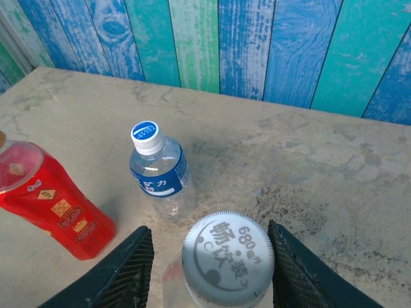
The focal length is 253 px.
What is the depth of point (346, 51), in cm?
40.3
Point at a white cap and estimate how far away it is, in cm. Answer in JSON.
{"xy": [145, 133], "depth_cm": 25.4}
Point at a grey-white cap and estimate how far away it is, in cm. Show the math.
Location: (228, 256)
Edge pixels: (181, 259), (274, 259)
Apparent size = 274 - 181 = 93 px
Actual size: about 3.1 cm
Depth = focal length * actual size / apparent size = 253 * 3.1 / 93 = 8.4 cm
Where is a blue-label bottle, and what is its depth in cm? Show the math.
Location: (160, 173)
Edge pixels: (136, 179), (186, 162)
Apparent size = sqrt((186 - 136)^2 + (179 - 162)^2) = 53 px
Actual size: about 5.9 cm
Depth = focal length * actual size / apparent size = 253 * 5.9 / 53 = 28.2 cm
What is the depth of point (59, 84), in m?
0.610
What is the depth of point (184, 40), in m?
0.493
